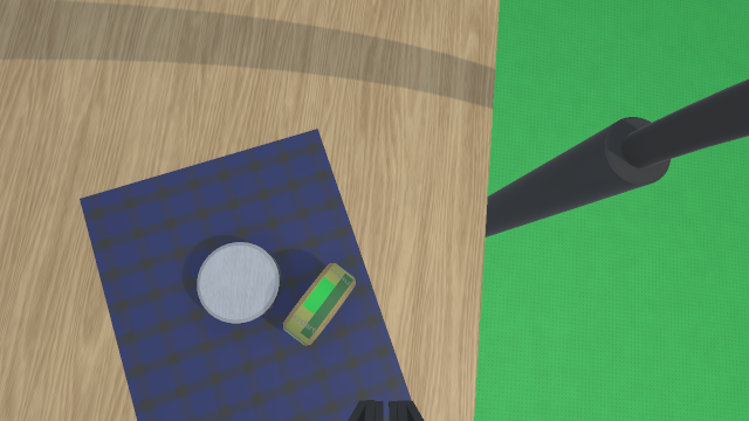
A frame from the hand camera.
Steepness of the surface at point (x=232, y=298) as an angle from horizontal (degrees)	0
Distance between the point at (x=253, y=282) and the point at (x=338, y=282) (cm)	9.7
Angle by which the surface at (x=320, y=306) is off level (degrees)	1
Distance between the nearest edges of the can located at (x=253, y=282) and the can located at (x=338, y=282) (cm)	2.2
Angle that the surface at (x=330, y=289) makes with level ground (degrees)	25
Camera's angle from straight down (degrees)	12
